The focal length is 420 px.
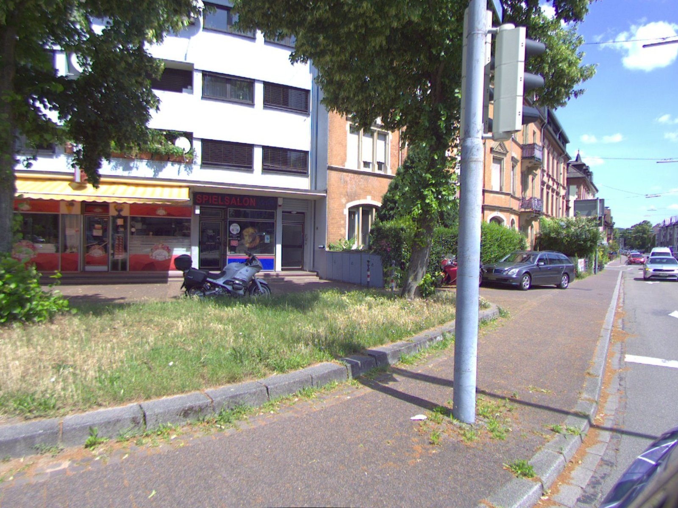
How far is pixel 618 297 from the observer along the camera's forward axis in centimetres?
1476

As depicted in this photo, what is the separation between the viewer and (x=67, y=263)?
14.9 metres

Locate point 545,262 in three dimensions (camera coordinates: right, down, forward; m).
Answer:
(7.81, 0.30, 16.52)

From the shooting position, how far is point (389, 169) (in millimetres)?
19841

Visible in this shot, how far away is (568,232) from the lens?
101 ft

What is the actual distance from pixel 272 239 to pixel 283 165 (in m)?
3.11

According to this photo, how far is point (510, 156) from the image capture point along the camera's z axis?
2555 centimetres

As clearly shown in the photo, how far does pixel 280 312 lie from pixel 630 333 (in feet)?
21.7

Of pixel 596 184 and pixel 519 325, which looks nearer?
pixel 519 325

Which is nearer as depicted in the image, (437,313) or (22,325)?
(22,325)

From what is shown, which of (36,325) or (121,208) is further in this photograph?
(121,208)

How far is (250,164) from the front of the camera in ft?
56.9

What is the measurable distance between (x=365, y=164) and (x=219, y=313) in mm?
14354

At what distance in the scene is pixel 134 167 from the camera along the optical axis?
15481 millimetres

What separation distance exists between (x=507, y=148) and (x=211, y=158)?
17331 mm

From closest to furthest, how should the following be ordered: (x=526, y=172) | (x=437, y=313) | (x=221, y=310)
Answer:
(x=221, y=310) → (x=437, y=313) → (x=526, y=172)

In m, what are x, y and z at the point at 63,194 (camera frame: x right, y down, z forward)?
(-8.57, -1.79, 12.53)

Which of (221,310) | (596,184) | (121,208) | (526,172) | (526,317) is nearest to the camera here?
(221,310)

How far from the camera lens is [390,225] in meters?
14.9

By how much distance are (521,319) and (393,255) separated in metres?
6.01

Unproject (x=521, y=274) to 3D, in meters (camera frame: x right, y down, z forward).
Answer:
(6.62, 0.70, 15.76)

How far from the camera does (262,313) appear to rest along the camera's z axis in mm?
6874

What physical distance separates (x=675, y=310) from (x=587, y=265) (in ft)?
65.2
